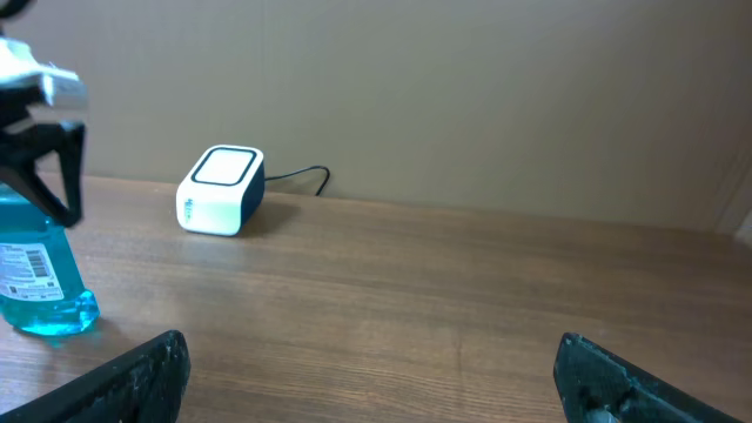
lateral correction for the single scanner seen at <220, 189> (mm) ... 200 to the left
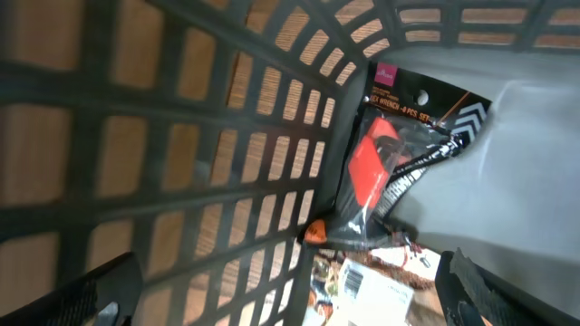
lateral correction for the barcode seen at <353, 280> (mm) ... 46 to the right
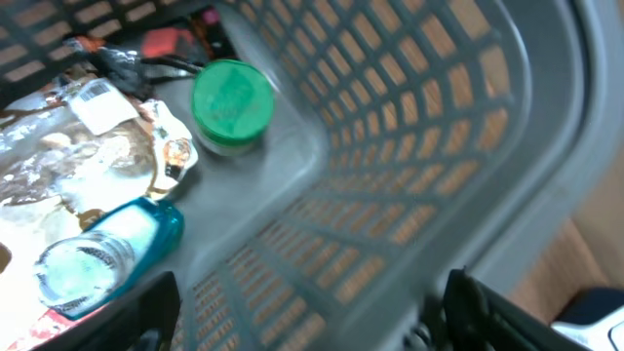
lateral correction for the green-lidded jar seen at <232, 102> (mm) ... 63 to the left
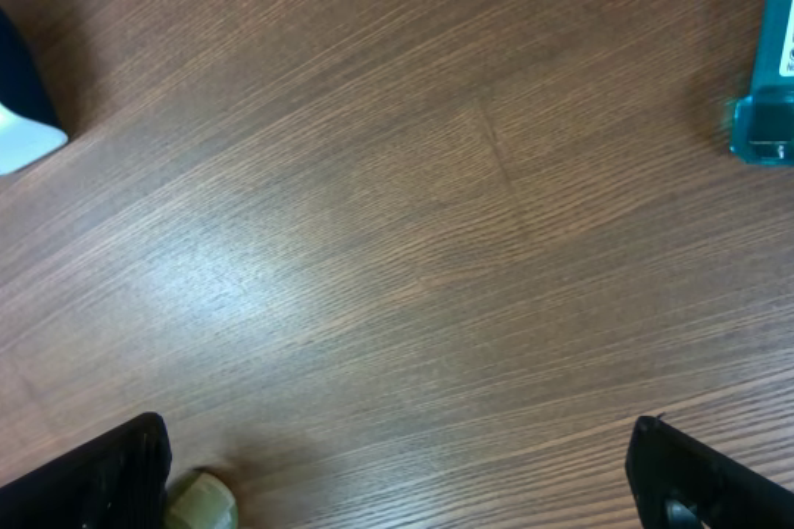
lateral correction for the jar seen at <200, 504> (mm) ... 145 to the left
